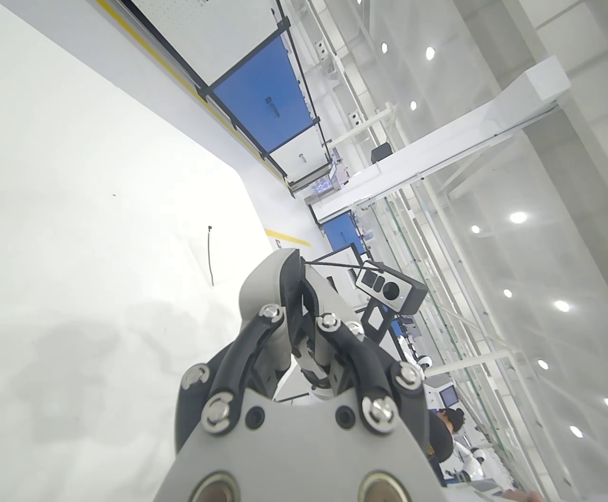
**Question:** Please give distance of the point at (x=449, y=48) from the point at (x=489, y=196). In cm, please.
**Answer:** Just about 206.5 centimeters.

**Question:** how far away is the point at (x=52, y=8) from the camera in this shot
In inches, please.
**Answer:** I'd estimate 33.0 inches.

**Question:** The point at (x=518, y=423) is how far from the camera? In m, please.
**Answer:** The depth is 3.712 meters.

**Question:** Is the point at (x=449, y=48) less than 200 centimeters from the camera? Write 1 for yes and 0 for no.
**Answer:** 0

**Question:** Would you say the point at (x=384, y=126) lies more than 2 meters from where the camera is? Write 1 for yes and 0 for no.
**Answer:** 1

